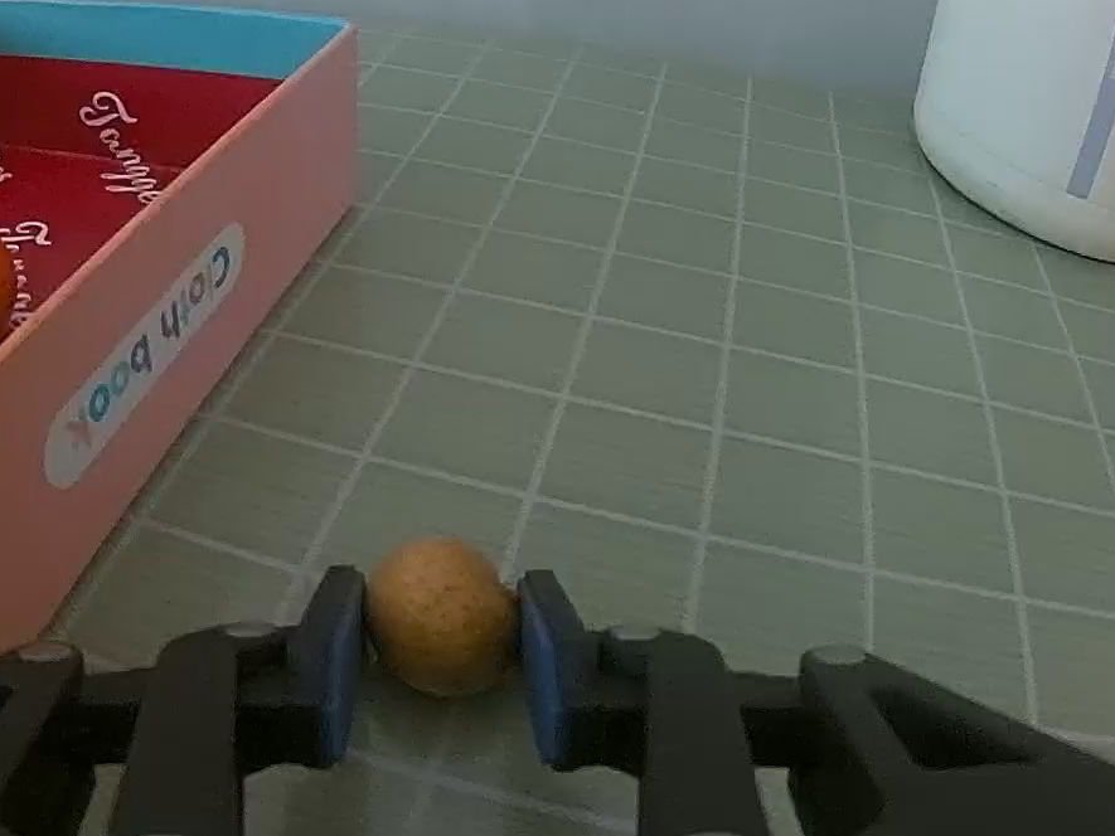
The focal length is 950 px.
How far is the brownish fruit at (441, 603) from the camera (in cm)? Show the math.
Physical span ≈ 2.4 cm
Edges: (441, 536), (441, 695)
Span in the image = 695 - 536 = 159 px
Distance from the camera = focal length · physical span / span in the image = 950 · 2.4 / 159 = 14.3 cm
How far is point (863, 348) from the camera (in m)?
0.242
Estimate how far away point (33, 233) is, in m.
0.272
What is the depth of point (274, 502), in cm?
19.6
